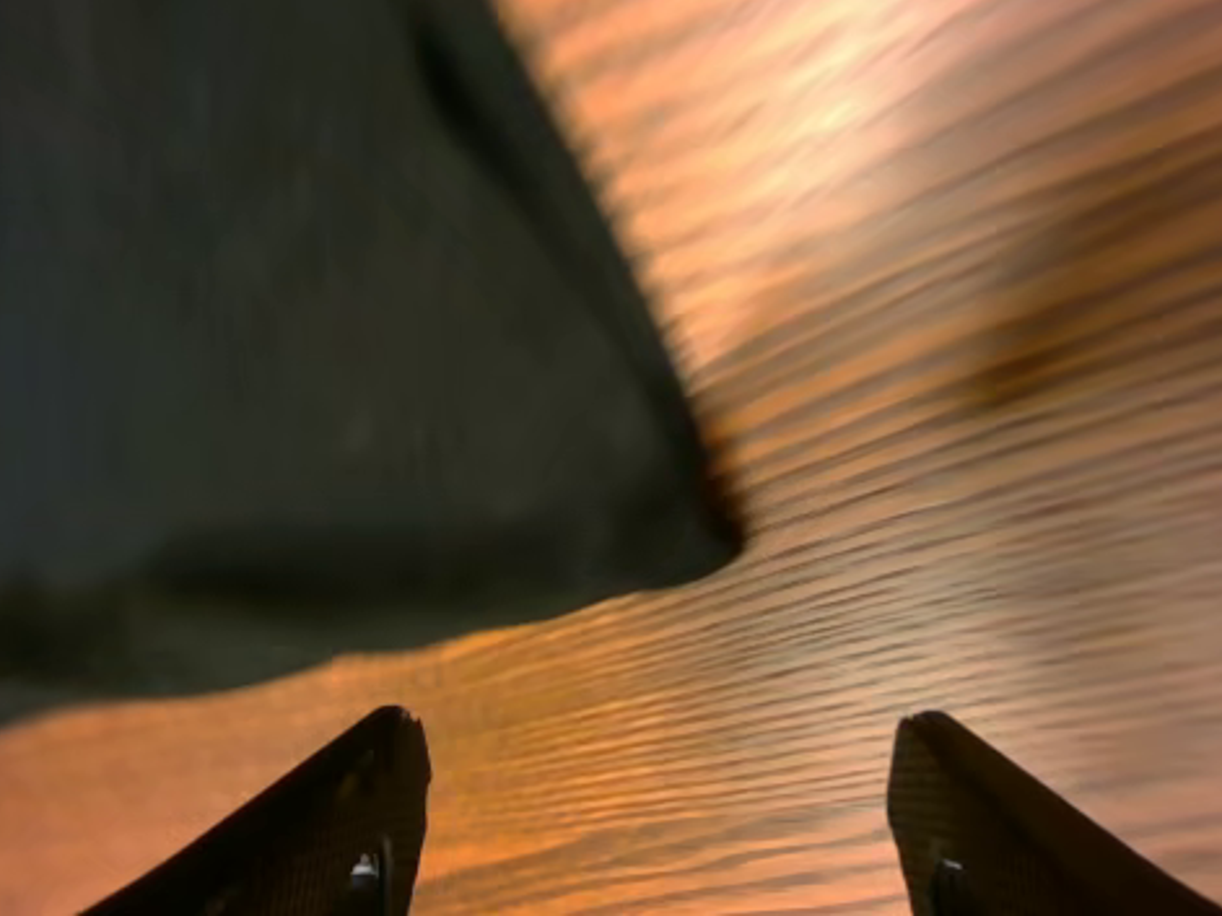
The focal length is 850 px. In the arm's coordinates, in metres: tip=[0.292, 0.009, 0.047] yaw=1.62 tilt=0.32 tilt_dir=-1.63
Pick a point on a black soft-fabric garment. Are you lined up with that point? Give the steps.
Black soft-fabric garment: pixel (263, 424)
Spot straight below the gripper: (761, 527)
Gap right in the picture: about -0.106 m
Gap up in the picture: about 0.006 m
Picture right, in the arm's axes = (cos(yaw), sin(yaw)) = (cos(1.62), sin(1.62)) = (-0.049, 0.999)
Picture up, in the arm's axes = (-sin(yaw), cos(yaw)) = (-0.999, -0.049)
Move = gap right * picture right + gap up * picture up = -0.106 * (-0.049, 0.999) + 0.006 * (-0.999, -0.049) = (-0.001, -0.106) m
Target = tip + move = (0.292, 0.009) + (-0.001, -0.106) = (0.291, -0.097) m
Distance to move = sqrt((-0.001)^2 + (-0.106)^2) = 0.106 m
Lined up (within 0.02 m)? 0.106 >= 0.02, so no
